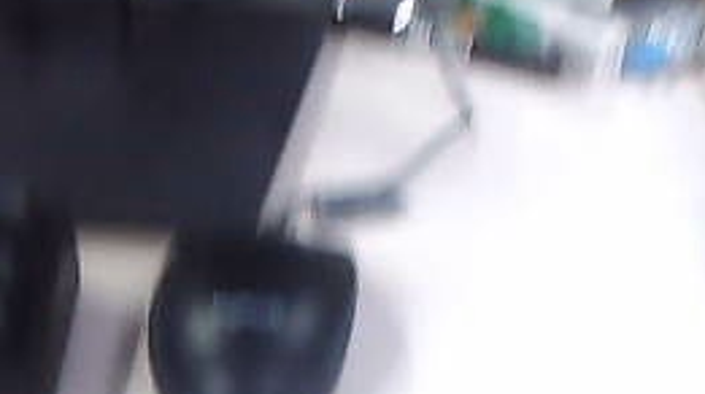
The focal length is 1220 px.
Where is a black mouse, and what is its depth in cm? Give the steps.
Position in the image: (252, 311)
Edges: (150, 323), (341, 361)
Size in pixels = sqrt((341 - 150)^2 + (361 - 323)^2) = 195 px
Actual size: about 5.6 cm
Depth = focal length * actual size / size in pixels = 1220 * 5.6 / 195 = 35.0 cm
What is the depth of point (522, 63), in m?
0.602
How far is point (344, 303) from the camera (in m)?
0.376
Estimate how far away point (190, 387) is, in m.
0.344
